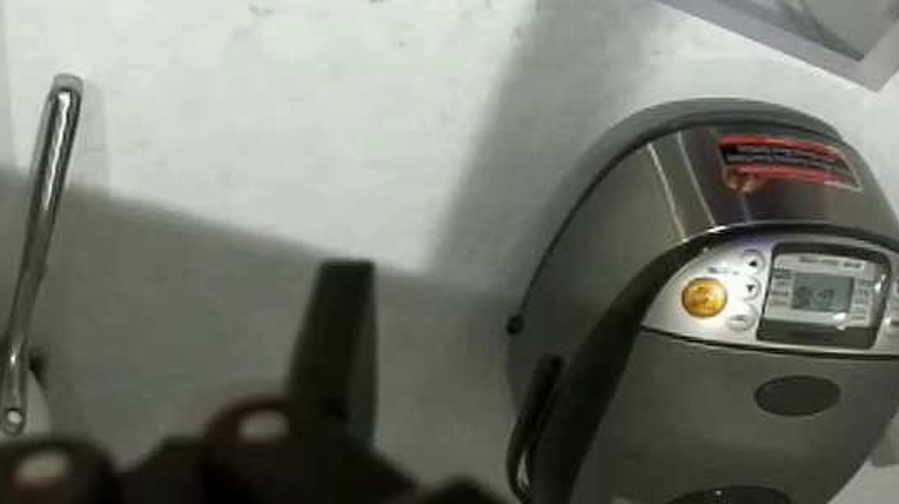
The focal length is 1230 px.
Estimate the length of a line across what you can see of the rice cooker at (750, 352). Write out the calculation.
Real span ≈ 25.8 cm
Edge pixels: (534, 272), (896, 407)
Span in pixels = √((896 − 534)² + (407 − 272)²) = 386 px
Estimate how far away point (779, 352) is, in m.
0.751
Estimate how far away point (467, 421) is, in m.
1.074
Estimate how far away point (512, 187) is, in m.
0.882
